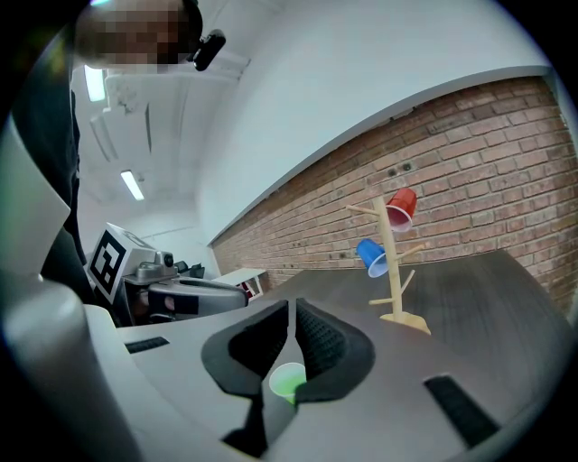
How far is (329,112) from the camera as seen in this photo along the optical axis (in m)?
0.517

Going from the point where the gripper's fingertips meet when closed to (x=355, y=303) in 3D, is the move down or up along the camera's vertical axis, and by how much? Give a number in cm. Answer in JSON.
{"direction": "down", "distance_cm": 21.5}

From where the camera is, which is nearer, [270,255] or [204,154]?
[270,255]

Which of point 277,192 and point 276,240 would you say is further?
point 276,240

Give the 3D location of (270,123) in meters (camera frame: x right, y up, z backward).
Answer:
(-0.161, 0.757, -0.794)

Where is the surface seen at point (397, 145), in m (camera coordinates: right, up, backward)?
(0.470, 0.393, -0.468)

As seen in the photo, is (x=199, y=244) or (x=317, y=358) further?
(x=199, y=244)

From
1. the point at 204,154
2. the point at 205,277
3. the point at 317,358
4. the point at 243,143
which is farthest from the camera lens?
the point at 205,277

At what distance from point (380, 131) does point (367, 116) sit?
0.141 meters

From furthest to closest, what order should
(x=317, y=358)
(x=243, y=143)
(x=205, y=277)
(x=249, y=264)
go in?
(x=205, y=277)
(x=249, y=264)
(x=243, y=143)
(x=317, y=358)

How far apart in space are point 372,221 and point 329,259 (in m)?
0.381

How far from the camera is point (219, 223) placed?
2091 mm

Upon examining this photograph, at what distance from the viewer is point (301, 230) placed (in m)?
1.019

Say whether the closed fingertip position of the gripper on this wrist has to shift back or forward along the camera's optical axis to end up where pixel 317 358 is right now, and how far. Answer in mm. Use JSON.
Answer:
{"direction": "back", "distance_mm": 36}

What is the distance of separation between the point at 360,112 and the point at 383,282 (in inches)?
28.76

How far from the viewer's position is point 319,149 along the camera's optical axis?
618 millimetres

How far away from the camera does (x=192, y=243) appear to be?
349.6 centimetres

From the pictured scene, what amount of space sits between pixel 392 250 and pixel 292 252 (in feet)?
3.110

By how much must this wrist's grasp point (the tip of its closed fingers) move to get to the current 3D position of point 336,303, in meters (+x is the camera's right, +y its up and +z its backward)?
(0.178, -0.233, -0.394)

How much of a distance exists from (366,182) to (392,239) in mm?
505

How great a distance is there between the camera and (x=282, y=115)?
28.01 inches

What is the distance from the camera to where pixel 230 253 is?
95.47 inches

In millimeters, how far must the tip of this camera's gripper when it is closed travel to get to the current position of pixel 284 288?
781

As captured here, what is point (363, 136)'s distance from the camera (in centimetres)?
56.2

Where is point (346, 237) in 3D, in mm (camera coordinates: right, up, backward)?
(308, -32, -772)

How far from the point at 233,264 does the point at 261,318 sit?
8.994 feet

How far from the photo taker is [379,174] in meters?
0.564
